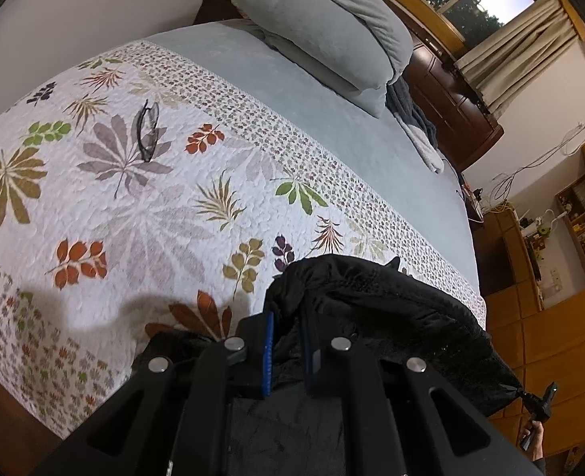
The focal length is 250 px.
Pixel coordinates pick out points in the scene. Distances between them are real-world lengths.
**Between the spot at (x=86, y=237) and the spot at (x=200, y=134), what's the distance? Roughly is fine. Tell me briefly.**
Close to 11 inches.

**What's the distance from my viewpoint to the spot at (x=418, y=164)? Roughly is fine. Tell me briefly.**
It's roughly 41 inches from the lens.

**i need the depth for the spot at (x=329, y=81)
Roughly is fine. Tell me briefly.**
The spot at (x=329, y=81) sits about 33 inches away.

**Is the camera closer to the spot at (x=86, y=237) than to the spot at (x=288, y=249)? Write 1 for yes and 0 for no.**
1

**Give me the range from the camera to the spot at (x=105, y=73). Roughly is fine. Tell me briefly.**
Estimated at 12 inches.

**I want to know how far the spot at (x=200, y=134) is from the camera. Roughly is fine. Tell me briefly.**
16 inches from the camera.

